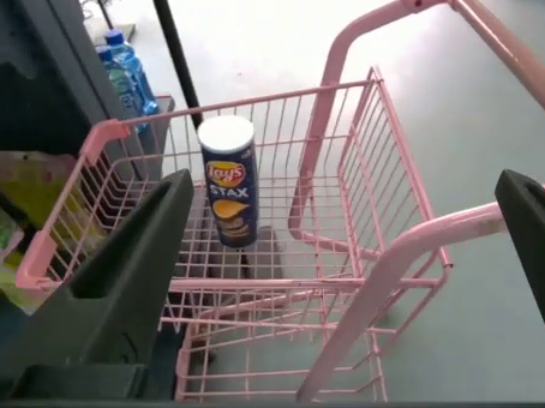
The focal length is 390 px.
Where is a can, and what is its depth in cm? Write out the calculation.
Position in the image: (226, 131)
Edge pixels: (206, 183), (257, 179)
Apparent size = √((257 - 206)² + (183 - 179)²) = 51 px
Actual size ≈ 6.4 cm
Depth = focal length · actual size / apparent size = 390 · 6.4 / 51 = 48.9 cm
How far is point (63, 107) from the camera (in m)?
0.576
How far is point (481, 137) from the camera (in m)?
1.692
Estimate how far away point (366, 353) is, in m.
1.010
